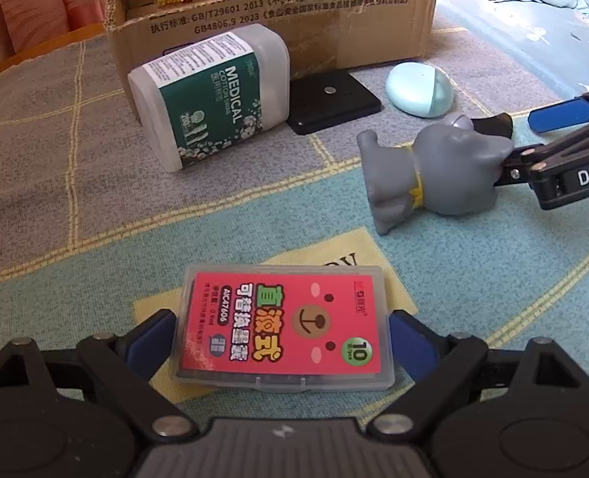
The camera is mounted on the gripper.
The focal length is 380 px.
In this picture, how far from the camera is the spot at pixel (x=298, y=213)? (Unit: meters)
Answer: Around 0.194 m.
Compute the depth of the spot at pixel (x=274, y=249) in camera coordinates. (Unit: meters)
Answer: About 0.180 m.
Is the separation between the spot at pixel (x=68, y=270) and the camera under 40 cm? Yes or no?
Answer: Yes
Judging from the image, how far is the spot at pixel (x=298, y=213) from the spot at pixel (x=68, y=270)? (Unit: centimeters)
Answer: I'd say 12.4 cm.
